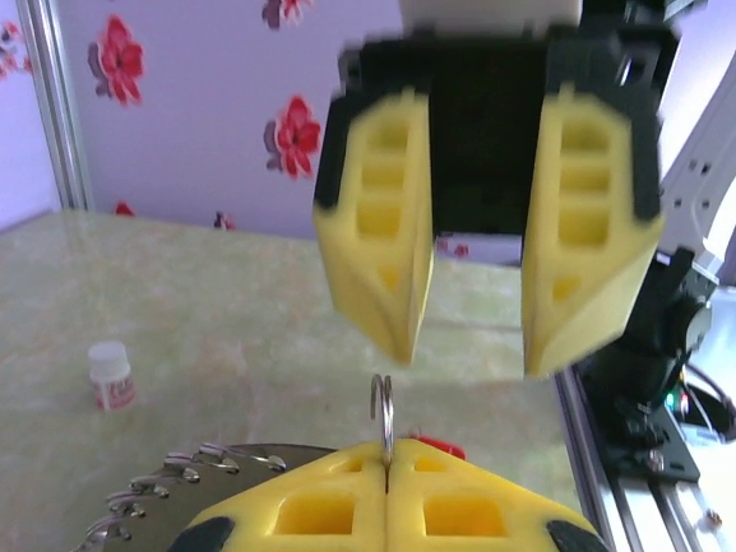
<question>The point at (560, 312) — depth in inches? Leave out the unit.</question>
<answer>3.9</answer>
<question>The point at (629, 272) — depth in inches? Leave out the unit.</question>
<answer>4.0</answer>
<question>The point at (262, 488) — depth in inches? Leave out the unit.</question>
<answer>2.8</answer>
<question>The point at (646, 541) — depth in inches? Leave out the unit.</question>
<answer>12.8</answer>
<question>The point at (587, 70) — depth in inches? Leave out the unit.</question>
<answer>4.8</answer>
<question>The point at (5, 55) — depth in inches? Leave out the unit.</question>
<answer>26.8</answer>
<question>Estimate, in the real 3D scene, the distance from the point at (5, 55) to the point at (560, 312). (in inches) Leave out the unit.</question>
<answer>33.1</answer>
